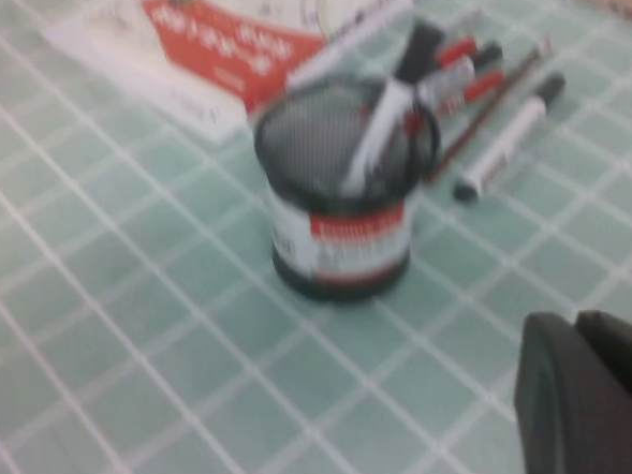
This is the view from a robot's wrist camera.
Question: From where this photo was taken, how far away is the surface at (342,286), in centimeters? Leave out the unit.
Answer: 35.5

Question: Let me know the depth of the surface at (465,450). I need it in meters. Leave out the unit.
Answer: 0.322

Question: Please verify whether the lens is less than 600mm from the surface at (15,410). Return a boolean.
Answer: True

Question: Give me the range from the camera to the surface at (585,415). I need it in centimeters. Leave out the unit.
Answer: 8.0

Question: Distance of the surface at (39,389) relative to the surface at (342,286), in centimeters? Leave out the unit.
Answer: 17.0

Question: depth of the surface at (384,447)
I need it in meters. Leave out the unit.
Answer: 0.323

